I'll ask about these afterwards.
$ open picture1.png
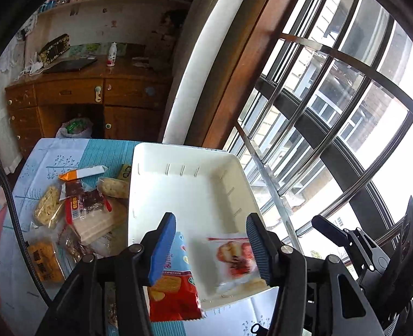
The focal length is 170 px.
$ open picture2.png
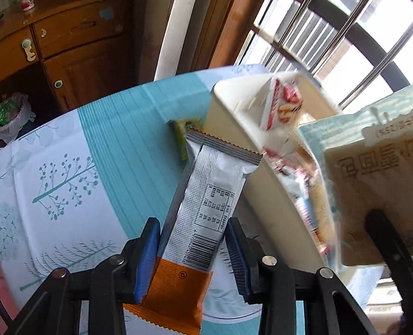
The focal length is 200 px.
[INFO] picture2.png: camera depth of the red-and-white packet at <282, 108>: 31.7 cm
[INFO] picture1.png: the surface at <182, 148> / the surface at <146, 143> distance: 7.8 cm
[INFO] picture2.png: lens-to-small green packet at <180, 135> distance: 25.3 cm
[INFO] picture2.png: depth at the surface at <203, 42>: 52.4 cm
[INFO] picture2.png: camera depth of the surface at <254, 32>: 48.0 cm
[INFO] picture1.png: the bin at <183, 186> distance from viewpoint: 39.6 cm
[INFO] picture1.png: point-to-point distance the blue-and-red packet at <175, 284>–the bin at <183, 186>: 23.8 cm
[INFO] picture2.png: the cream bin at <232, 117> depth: 22.6 cm
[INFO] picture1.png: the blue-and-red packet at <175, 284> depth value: 18.8 cm
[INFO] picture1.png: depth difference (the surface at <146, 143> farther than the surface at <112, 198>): 6.0 cm
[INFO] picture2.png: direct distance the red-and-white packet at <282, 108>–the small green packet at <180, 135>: 18.9 cm
